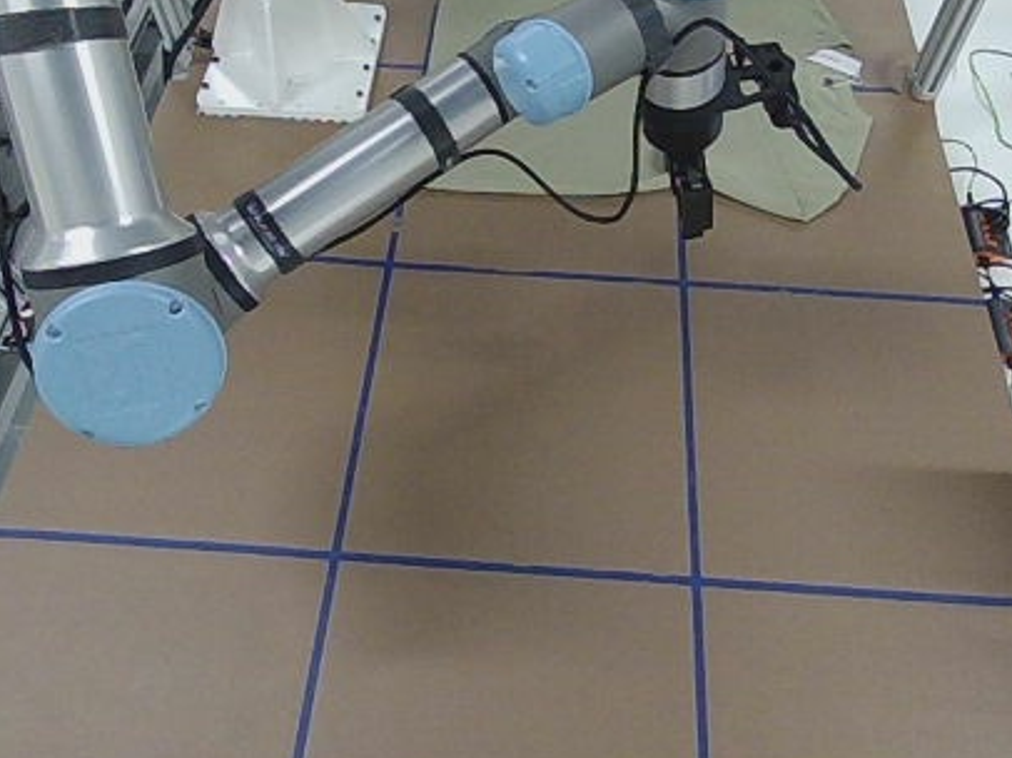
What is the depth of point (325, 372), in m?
1.155
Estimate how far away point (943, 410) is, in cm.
112.4
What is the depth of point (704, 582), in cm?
100.4
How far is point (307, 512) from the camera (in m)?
1.052
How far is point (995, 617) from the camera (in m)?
0.981
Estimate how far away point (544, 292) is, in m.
1.226
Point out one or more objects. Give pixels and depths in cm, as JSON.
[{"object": "white hang tag", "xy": [826, 58], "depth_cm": 148.4}, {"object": "white base plate", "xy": [287, 46], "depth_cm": 138.1}]
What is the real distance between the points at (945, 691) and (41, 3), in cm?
100.7
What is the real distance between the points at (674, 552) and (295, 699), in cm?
42.9
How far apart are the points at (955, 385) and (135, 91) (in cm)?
99.8
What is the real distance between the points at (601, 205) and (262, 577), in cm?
66.7
